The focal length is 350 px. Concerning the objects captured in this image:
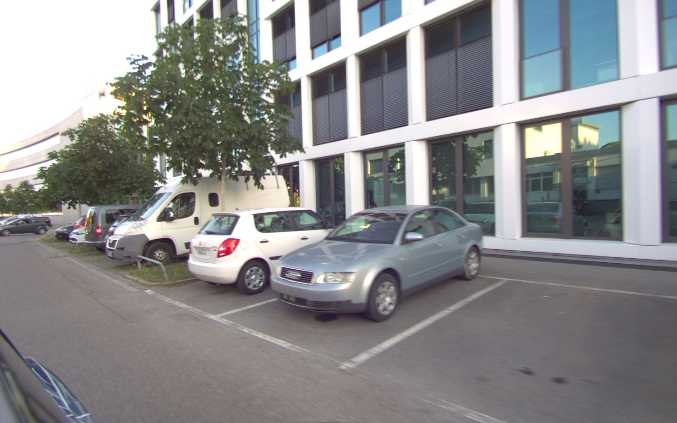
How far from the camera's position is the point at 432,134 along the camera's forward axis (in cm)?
1049

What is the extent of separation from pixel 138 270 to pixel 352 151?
7.79 m

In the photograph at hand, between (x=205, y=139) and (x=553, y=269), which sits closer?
(x=553, y=269)

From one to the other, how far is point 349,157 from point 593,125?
728 centimetres

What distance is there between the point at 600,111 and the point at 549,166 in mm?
1498

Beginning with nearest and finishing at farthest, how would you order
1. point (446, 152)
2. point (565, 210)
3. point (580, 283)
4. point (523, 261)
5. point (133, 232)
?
point (580, 283) < point (523, 261) < point (565, 210) < point (133, 232) < point (446, 152)

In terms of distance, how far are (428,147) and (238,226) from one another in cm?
712

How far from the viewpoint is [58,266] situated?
11.1m

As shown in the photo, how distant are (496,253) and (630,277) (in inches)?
130

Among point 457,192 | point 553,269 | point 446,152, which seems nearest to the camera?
point 553,269

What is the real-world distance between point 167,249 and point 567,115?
10.6 m

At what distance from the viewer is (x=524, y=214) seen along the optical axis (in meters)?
9.11

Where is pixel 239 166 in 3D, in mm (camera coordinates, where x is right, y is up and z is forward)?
(-2328, 1068, 8761)

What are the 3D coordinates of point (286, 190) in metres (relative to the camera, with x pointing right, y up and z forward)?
(-1.65, 0.66, 12.32)

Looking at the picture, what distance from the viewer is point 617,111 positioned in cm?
763

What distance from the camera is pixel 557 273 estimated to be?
6.56 meters

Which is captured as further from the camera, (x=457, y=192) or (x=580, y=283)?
(x=457, y=192)

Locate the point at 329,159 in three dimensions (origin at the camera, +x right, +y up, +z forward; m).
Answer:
(-0.14, 2.00, 14.20)

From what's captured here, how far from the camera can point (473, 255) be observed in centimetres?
635

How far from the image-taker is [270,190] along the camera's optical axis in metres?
11.8

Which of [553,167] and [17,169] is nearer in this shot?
[553,167]

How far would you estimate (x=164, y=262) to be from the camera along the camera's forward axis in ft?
28.7

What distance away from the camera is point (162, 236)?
936 centimetres
